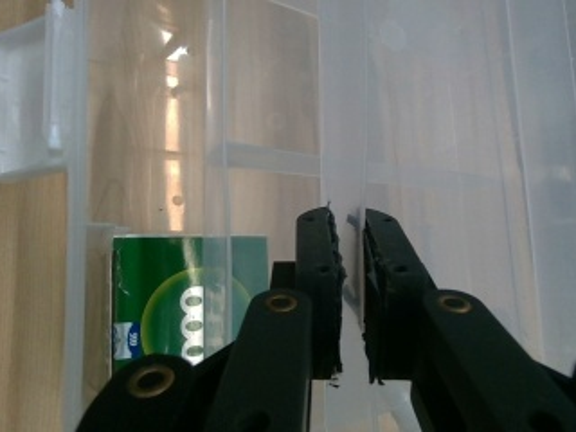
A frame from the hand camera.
Question: how far away is the green packet at (179, 288) from the camera in this shot
(Unit: cm)
Answer: It's roughly 18.6 centimetres from the lens.

Question: What's the length of the vector from point (80, 233) to the green packet at (179, 288), in cm?
Answer: About 5.2 centimetres apart.

Question: Depth reading at point (429, 350), in cm?
Answer: Roughly 6.6 centimetres.

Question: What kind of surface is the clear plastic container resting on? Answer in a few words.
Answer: A light wood-look surface

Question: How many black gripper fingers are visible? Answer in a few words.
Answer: Two fingers

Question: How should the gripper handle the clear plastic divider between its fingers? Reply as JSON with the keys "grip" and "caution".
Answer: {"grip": "Close the fingers gently on both sides of the thin wall", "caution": "Avoid squeezing or twisting hard, as thin plastic may bend or crack"}

Question: How far apart, point to point, are point (211, 348) and point (51, 240), in cm?
Answer: My estimate is 11.9 centimetres.

